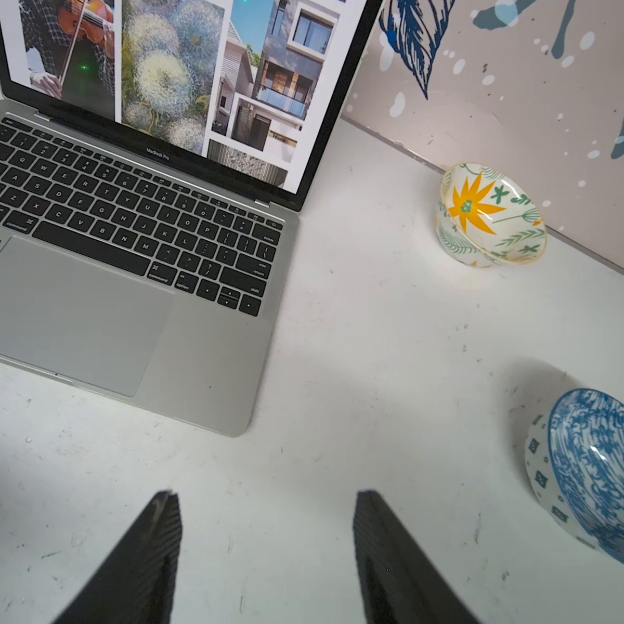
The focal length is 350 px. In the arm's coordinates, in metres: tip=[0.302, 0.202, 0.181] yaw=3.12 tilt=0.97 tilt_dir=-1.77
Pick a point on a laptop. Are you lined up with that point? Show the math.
Laptop: at (85, 250)
Where the gripper would land if it went straight down: (208, 506)
Gap right in the image ~ -0.119 m
Gap up in the image ~ 0.175 m
Image right, in the arm's axes = (cos(yaw), sin(yaw)) = (cos(3.12), sin(3.12)) = (-1.000, 0.022)
Image up, in the arm's axes = (-sin(yaw), cos(yaw)) = (-0.022, -1.000)
Move = gap right * image right + gap up * image up = -0.119 * (-1.000, 0.022) + 0.175 * (-0.022, -1.000) = (0.115, -0.178) m
Target = tip + move = (0.302, 0.202) + (0.115, -0.178) = (0.417, 0.024) m
Length of the move = sqrt(0.115**2 + (-0.178)**2) = 0.212 m
Lined up (within 0.02 m)? 0.212 >= 0.02, so no
